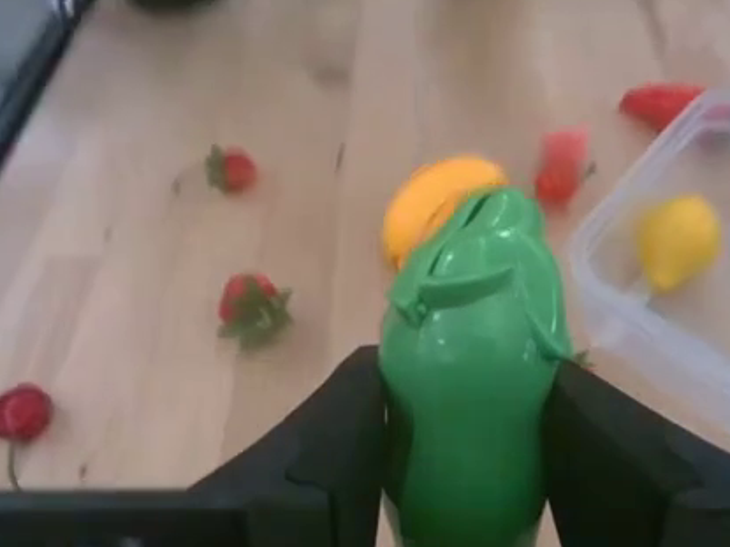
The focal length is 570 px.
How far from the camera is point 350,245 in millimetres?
349

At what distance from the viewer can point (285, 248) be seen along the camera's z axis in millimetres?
351

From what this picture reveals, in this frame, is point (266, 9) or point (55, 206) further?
point (266, 9)

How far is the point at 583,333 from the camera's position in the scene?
0.304 meters

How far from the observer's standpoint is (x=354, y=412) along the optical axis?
7.4cm

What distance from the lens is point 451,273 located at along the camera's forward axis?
0.288ft

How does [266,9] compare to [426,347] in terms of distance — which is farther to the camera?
[266,9]

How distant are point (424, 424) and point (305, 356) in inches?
8.87

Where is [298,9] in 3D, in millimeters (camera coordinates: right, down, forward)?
(-56, -227, 500)

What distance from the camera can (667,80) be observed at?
0.417 m

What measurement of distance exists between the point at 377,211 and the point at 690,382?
0.203 meters

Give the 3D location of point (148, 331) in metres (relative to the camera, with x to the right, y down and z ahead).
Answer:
(-0.119, 0.032, 0.325)

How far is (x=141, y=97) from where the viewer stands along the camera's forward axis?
1.458 ft

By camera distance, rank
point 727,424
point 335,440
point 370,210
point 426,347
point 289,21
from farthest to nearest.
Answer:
point 289,21 → point 370,210 → point 727,424 → point 426,347 → point 335,440

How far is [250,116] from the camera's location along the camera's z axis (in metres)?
0.423

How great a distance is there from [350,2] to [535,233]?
1.536 feet

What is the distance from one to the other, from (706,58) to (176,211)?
412 millimetres
